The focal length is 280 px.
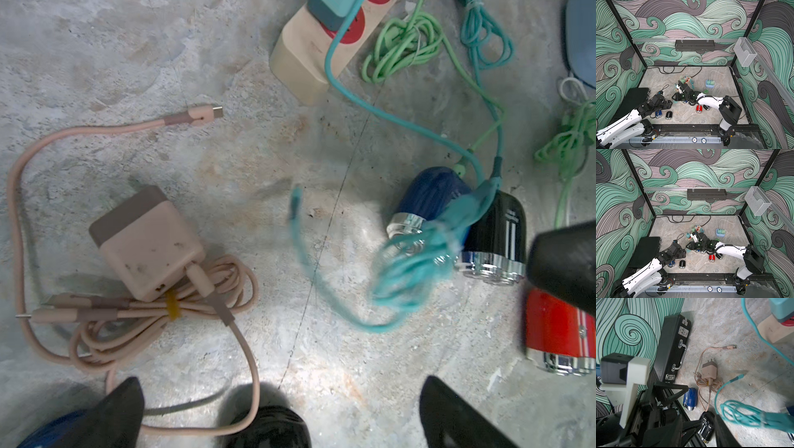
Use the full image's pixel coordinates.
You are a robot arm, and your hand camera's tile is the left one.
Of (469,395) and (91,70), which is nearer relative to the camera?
(91,70)

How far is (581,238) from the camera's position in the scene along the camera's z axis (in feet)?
0.284

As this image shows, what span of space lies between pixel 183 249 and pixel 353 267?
0.412 ft

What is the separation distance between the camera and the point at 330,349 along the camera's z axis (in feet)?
0.658

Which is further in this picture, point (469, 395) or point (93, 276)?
point (469, 395)

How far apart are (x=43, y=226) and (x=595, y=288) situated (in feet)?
0.792

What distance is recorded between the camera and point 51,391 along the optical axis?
14.3 cm

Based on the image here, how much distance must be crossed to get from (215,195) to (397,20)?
188 millimetres

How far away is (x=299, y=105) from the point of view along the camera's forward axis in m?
0.211

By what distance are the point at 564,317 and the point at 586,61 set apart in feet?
0.852

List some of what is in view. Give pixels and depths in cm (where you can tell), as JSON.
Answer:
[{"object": "bundled teal cable", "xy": [418, 253]}, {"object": "black shaver", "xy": [497, 232], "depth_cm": 22.7}, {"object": "pink charger", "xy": [147, 241], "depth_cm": 13.9}, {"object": "cream power strip", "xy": [302, 58], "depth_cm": 18.7}]

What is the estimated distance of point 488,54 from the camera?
11.38 inches

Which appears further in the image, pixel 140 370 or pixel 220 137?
pixel 220 137

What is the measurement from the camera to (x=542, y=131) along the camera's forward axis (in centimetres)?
30.7

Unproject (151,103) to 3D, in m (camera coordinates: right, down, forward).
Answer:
(-0.095, -0.072, 0.175)

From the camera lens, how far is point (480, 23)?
0.264 m

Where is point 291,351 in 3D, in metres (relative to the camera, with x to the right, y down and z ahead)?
(-0.005, 0.081, 0.190)

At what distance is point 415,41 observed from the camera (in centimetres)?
23.4
